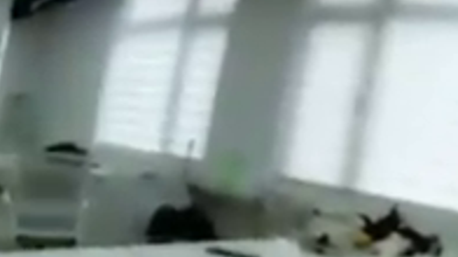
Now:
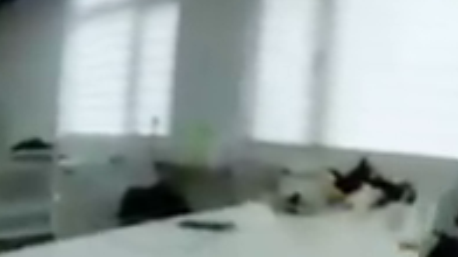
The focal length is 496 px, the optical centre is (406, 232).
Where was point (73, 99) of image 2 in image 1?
[113, 109]
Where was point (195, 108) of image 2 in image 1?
[232, 136]
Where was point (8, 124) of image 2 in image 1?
[44, 124]
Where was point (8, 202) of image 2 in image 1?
[36, 200]
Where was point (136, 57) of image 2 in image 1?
[179, 77]
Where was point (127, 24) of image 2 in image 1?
[174, 44]
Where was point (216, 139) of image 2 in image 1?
[250, 170]
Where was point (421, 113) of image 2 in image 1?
[455, 168]
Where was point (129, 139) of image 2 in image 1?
[164, 157]
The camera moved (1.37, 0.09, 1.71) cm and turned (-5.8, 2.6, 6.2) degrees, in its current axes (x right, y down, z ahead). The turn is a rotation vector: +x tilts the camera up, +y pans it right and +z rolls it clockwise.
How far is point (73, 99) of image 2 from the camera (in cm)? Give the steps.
In image 1: (113, 109)
Lens distortion: too large to triangulate
Estimated depth ≈ 319.1 cm
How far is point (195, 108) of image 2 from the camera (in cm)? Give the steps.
In image 1: (232, 136)
Lens distortion: too large to triangulate
Estimated depth ≈ 282.8 cm
